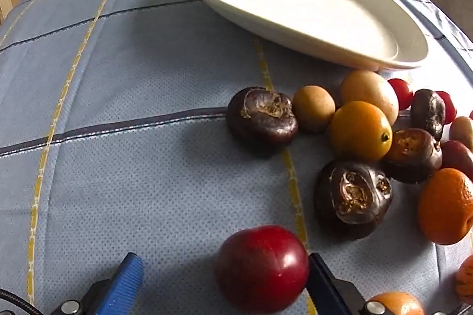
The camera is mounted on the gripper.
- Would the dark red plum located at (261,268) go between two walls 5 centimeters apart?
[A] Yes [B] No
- [A]
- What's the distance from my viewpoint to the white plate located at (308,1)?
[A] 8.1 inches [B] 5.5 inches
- [A]
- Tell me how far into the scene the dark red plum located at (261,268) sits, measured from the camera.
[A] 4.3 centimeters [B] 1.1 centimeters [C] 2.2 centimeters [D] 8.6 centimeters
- [D]
